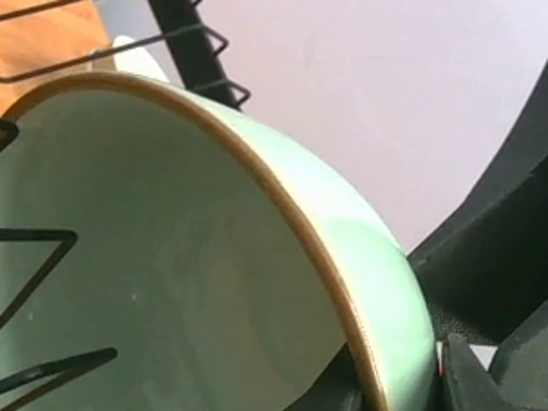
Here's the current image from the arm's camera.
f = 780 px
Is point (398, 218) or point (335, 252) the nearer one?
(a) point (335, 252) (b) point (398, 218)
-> a
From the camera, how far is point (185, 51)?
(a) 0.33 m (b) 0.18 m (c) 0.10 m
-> a
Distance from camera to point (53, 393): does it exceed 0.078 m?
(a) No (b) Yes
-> b
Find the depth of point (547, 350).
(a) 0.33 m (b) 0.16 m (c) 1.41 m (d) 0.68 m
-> b
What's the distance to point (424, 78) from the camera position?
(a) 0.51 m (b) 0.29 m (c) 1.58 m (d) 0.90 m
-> d
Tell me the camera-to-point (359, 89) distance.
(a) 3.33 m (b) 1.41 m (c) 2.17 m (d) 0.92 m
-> d
